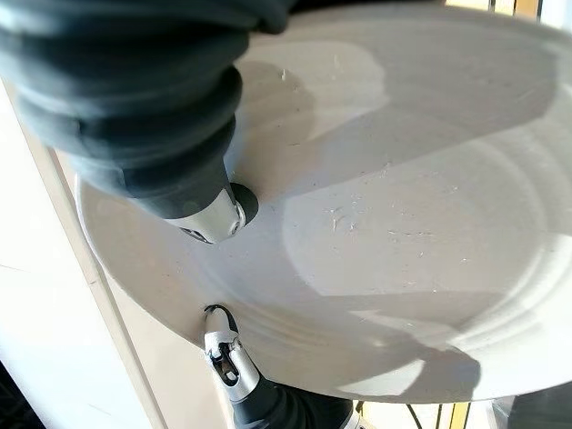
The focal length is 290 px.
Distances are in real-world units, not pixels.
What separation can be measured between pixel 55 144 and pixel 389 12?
0.085 metres

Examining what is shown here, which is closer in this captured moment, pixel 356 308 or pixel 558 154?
pixel 558 154

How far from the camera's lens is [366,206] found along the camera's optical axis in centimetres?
13.1

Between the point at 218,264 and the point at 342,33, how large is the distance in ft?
0.436

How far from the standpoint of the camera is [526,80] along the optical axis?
0.083m

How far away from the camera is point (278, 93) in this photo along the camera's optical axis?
9.6 centimetres

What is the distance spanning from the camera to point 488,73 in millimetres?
83

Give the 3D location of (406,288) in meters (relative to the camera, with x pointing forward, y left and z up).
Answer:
(0.151, -0.062, -0.038)

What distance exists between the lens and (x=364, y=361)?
19.2 cm

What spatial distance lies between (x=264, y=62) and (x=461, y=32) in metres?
0.050

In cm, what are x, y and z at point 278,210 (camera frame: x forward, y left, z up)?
(13.3, 0.3, 0.2)

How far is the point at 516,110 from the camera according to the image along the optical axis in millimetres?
93

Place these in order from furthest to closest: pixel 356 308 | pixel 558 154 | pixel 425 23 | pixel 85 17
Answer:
1. pixel 356 308
2. pixel 558 154
3. pixel 425 23
4. pixel 85 17

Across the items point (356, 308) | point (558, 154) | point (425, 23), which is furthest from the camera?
point (356, 308)

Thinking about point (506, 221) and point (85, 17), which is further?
point (506, 221)

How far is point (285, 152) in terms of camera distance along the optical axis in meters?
0.115

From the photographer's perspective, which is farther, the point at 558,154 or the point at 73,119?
the point at 558,154

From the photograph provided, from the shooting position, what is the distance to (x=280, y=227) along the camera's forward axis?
154 millimetres

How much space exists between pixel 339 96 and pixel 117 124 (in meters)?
0.066

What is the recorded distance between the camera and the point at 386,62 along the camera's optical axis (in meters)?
0.083

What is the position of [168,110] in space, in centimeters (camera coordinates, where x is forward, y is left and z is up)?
(6.2, 2.5, 2.2)

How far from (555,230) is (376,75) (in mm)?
105

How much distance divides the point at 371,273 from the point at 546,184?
3.01 inches
